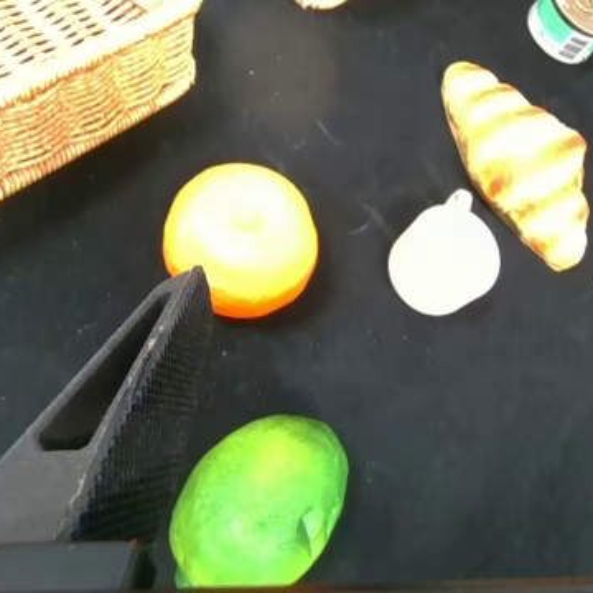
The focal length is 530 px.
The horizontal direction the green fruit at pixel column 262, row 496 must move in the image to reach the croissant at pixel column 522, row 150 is right.
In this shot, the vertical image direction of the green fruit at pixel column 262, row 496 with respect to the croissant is down.
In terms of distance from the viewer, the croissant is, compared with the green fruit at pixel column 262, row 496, farther.
